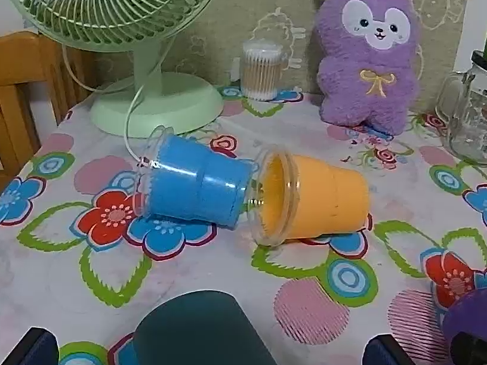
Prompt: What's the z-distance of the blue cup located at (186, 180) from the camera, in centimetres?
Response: It's about 26.6 cm away.

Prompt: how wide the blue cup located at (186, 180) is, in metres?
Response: Around 0.081 m, I'd say.

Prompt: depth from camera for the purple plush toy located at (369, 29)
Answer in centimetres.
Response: Approximately 36.4 cm.

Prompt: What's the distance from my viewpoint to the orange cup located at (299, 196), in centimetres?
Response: The depth is 24.2 cm.

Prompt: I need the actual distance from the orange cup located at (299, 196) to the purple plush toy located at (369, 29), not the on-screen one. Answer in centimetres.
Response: approx 28.1 cm

